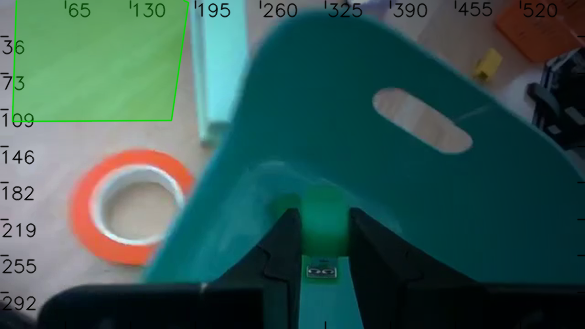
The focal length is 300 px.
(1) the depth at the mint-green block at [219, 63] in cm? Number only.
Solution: 18.1
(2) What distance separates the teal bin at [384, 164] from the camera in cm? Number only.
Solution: 18.9
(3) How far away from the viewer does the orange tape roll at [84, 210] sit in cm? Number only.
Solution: 14.4
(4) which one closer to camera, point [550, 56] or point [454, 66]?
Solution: point [454, 66]
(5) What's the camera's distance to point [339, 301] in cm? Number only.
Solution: 20.1
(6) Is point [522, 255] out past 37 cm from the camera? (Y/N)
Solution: N
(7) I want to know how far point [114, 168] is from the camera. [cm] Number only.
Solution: 15.7
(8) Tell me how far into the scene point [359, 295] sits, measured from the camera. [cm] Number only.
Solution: 8.5
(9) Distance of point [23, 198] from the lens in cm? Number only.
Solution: 15.7
